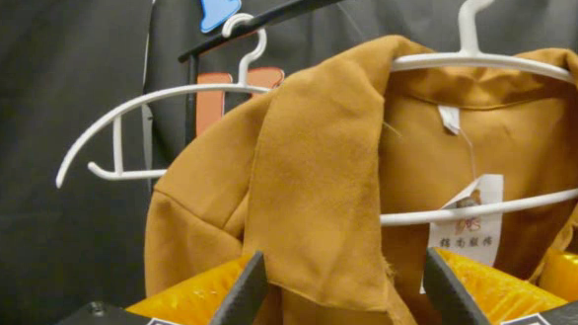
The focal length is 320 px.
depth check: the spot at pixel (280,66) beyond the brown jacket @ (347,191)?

yes

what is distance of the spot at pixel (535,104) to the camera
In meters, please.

around 0.147 meters

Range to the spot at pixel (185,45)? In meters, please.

around 0.892 meters

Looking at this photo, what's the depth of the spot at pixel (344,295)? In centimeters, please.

around 12.3 centimeters

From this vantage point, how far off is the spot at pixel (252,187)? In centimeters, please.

around 15.0 centimeters

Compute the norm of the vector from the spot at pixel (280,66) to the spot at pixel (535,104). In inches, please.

around 28.0 inches

